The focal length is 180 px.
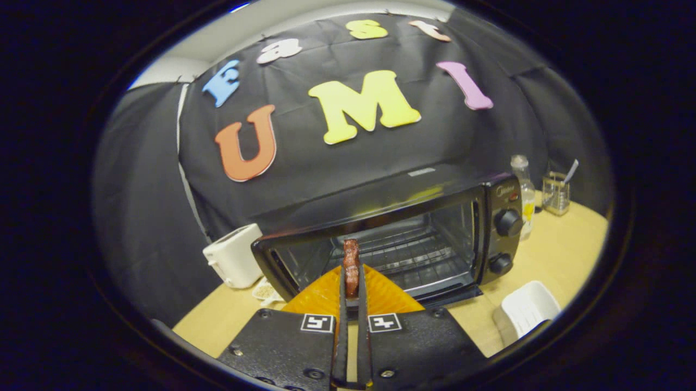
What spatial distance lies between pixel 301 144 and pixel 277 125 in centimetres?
14.0

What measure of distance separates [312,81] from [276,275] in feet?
2.371

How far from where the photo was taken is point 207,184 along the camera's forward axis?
614 mm

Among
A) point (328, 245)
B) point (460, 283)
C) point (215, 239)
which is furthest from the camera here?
point (215, 239)

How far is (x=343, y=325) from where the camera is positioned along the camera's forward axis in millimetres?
61

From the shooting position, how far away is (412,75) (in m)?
0.482

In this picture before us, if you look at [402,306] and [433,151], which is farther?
[433,151]

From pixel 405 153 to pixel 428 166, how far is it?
0.095 m

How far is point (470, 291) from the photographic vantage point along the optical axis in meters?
0.177

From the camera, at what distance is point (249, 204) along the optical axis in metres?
0.623

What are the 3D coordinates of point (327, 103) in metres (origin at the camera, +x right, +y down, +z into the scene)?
(-0.080, -0.391, 0.542)

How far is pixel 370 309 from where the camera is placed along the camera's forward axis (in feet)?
0.247

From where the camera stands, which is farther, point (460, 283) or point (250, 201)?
point (250, 201)

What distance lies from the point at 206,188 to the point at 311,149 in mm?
563

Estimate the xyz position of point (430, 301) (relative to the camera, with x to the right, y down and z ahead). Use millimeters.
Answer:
(119, 171, 194)

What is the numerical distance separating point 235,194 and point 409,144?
0.709 m

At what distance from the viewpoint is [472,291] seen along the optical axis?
17.4 cm

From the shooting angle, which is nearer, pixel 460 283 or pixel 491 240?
pixel 491 240

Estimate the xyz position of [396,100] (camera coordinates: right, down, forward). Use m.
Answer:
(0.168, -0.402, 0.515)

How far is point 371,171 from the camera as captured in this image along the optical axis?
1.877 ft

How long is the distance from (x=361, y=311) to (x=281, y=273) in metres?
0.185

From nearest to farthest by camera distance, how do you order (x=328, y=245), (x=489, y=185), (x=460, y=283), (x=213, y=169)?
(x=489, y=185), (x=460, y=283), (x=328, y=245), (x=213, y=169)

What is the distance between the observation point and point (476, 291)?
0.172 m
